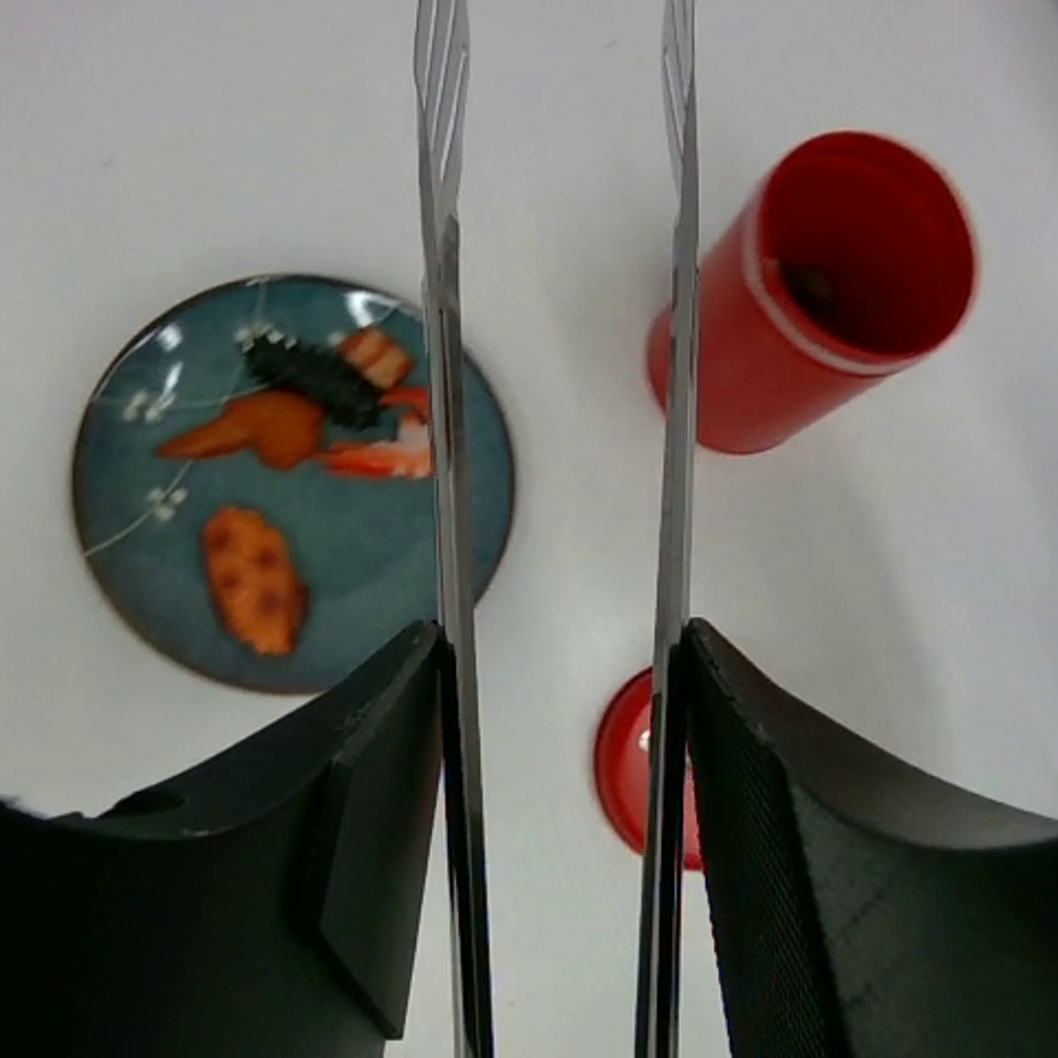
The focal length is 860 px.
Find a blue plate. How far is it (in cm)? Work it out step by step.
Pixel: (358, 534)
Endpoints: (73, 492), (428, 480)
Span in the image = √((428 - 73)² + (492 - 480)²) = 355 px
True span ≈ 16.8 cm
Depth = focal length · true span / span in the image = 860 · 16.8 / 355 = 40.7 cm
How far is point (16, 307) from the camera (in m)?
0.434
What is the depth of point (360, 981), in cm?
8.9
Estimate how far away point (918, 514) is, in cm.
51.6
